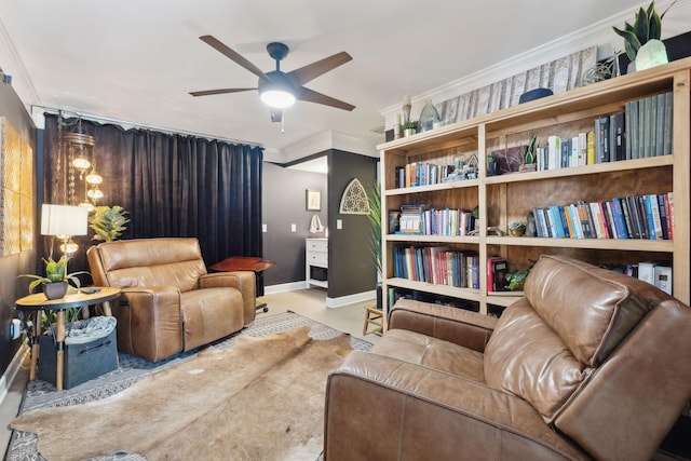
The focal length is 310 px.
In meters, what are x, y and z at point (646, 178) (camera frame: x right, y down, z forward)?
(1.66, -0.29, 1.69)

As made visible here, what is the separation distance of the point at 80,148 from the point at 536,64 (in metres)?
4.32

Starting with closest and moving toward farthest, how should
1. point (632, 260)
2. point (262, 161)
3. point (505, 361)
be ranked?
point (505, 361) < point (632, 260) < point (262, 161)

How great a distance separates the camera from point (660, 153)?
4.71 ft

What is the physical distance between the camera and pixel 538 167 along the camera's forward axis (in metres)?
1.92

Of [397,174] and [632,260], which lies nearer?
[632,260]

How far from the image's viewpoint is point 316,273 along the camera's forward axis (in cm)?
516

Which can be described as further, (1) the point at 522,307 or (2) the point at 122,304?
(2) the point at 122,304

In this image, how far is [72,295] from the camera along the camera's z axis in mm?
2221

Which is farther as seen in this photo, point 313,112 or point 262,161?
point 262,161

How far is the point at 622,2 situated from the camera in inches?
68.4

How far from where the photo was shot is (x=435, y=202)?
2.69 meters

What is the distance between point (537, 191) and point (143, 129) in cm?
415

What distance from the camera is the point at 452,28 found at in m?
1.95

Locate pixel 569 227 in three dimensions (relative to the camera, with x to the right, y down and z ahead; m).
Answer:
(1.30, -0.02, 1.78)

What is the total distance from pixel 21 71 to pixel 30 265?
162 cm

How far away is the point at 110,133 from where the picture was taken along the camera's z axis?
3.48 m

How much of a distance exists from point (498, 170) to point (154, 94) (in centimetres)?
305

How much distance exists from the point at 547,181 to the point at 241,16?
2203 millimetres

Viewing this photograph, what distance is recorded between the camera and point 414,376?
0.99 m

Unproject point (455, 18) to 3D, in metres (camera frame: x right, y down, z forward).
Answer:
(0.67, -1.29, 1.86)

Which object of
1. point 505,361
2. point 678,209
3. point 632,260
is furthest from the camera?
point 632,260

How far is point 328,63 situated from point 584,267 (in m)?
1.73
